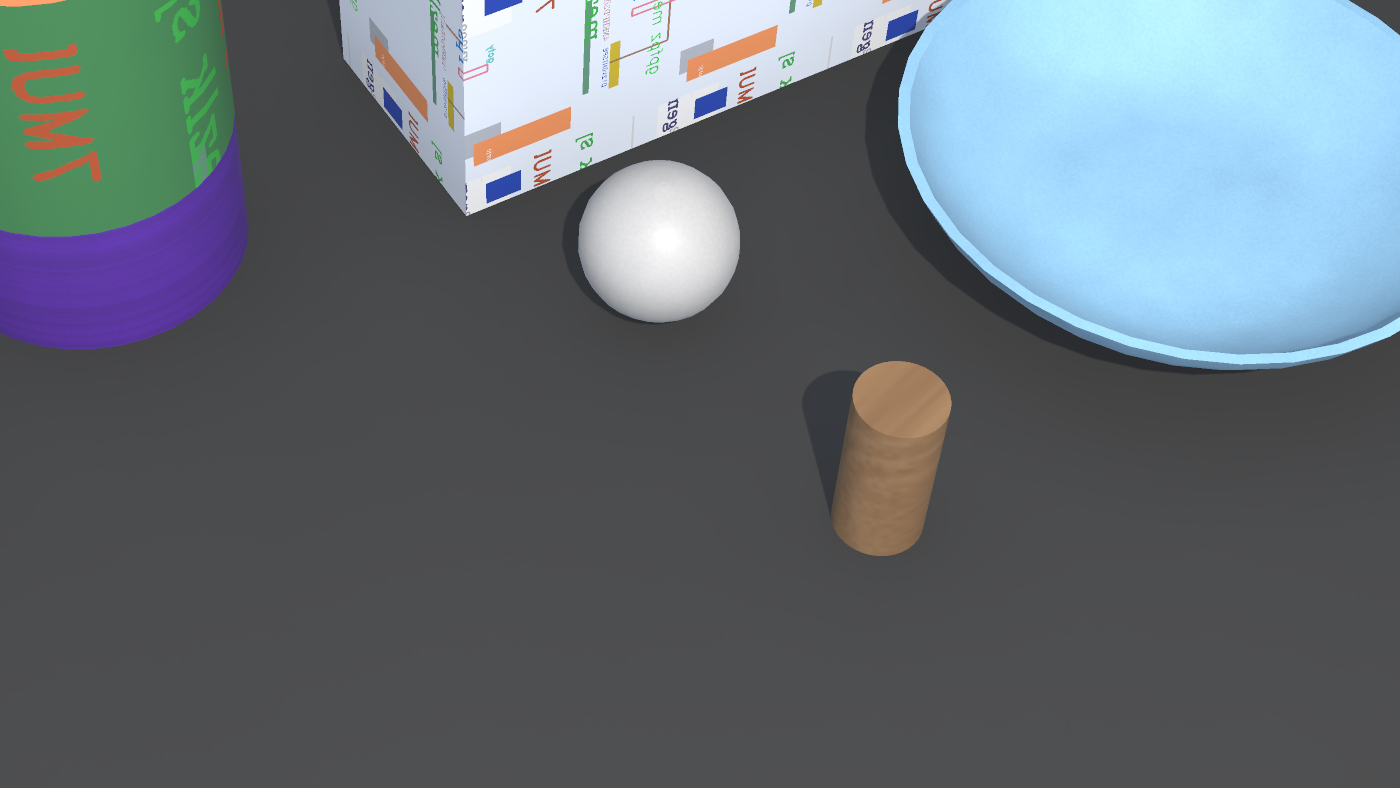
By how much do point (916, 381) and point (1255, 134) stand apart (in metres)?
0.17

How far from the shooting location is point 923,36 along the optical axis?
1.998 feet

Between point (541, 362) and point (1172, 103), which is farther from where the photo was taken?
point (1172, 103)

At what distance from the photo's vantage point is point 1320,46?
2.073 feet

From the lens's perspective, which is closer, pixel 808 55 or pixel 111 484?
pixel 111 484

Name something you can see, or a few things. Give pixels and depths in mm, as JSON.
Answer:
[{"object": "ball", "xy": [659, 241], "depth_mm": 551}]

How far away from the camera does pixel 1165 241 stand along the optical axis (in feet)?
1.98

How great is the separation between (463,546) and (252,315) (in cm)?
8.8

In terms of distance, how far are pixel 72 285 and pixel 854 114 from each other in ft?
0.70

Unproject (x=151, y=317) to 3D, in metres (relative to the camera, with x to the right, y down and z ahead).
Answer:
(-0.133, -0.019, 0.563)

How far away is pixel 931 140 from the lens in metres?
0.60

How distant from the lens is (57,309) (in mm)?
552

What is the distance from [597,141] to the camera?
1.994 feet

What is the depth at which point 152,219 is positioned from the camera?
21.25 inches

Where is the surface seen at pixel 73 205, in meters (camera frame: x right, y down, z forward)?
(-0.142, -0.043, 0.526)

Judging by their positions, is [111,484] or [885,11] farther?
[885,11]

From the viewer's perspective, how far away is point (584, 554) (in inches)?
21.06

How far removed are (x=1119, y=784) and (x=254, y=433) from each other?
21.5 cm
